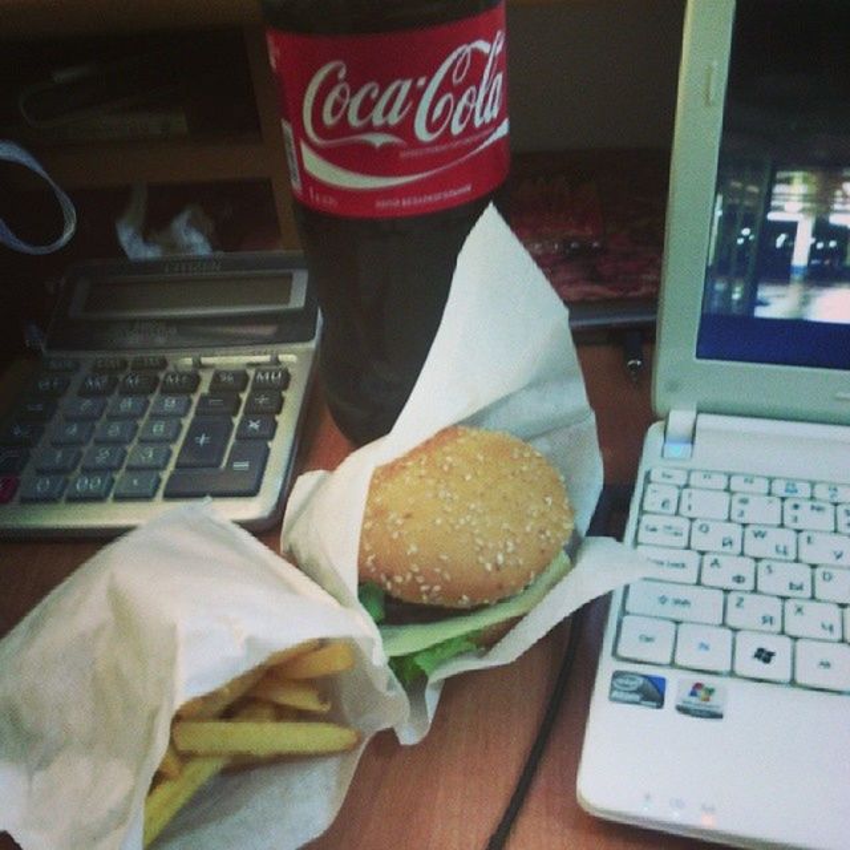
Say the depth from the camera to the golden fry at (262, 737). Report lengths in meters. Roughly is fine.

0.45 metres

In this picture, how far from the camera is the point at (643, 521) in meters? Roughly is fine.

0.53 metres

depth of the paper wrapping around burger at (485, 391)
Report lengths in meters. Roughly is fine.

0.52 metres

